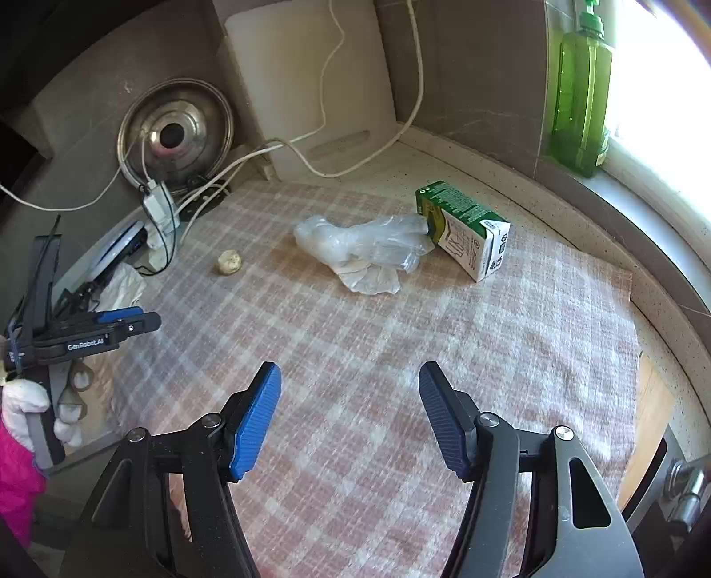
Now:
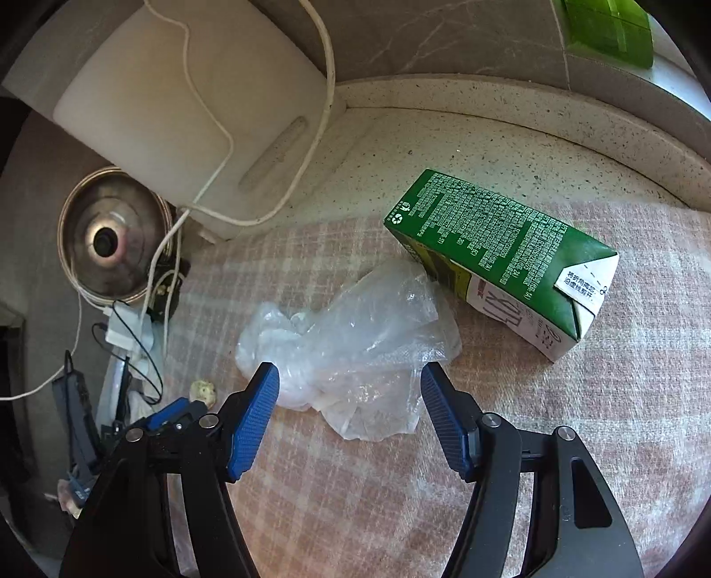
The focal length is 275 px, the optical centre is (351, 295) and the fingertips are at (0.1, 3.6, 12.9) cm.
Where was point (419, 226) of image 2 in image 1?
[431, 196]
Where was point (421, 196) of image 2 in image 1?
[435, 187]
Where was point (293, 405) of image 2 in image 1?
[327, 262]
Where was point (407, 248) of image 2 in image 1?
[419, 209]
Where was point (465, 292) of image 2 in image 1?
[439, 239]
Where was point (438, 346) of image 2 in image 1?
[423, 245]
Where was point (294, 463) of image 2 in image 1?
[303, 307]
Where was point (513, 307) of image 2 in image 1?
[460, 246]
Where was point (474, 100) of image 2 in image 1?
[477, 168]
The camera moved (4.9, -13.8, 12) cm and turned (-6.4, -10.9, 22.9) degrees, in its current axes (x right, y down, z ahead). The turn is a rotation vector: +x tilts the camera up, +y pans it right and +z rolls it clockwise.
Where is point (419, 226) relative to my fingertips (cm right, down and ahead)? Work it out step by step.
Same point in image 1: (431, 196)
Lens distortion: too large to triangulate
Depth ≈ 12.0 cm
Right of the camera ≈ 3.1 cm
Down from the camera ≈ -3.1 cm
Offset = (right, down, depth) − fingertips = (3.1, -3.1, 12.0) − (0.1, 3.6, 12.9) = (3.0, -6.7, -0.9) cm
Between the fingers? no
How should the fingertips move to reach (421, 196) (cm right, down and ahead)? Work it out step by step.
Same point in image 1: (435, 187)
Lens distortion: too large to triangulate
Depth ≈ 12.5 cm
Right of the camera ≈ 3.4 cm
Down from the camera ≈ -4.8 cm
Offset = (right, down, depth) − fingertips = (3.4, -4.8, 12.5) − (0.1, 3.6, 12.9) = (3.3, -8.4, -0.4) cm
Between the fingers? no
